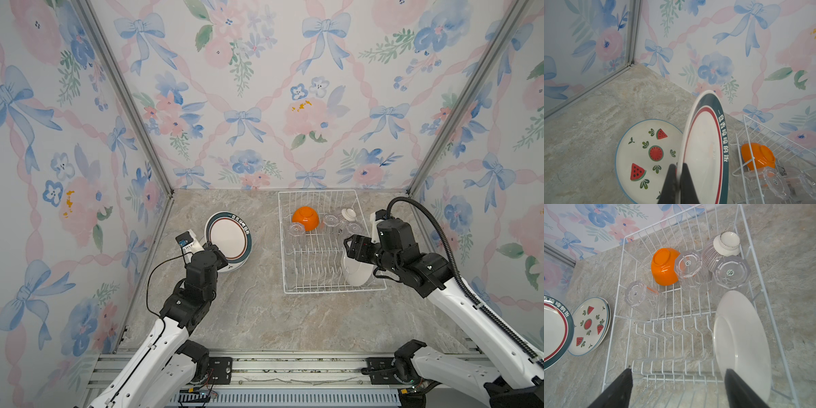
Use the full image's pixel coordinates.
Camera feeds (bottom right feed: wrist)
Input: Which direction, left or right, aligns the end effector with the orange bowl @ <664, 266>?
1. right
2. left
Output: 2.
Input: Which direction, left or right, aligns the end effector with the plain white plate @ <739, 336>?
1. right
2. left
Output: 1.
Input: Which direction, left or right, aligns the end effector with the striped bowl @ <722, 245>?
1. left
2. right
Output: 2.
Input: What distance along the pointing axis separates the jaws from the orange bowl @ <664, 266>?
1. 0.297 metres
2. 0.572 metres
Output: 1.
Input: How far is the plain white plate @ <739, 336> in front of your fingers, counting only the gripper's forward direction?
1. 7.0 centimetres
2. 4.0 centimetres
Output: 1.
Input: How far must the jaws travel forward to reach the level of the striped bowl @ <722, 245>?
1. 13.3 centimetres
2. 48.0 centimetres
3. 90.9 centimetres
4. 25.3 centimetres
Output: 4.
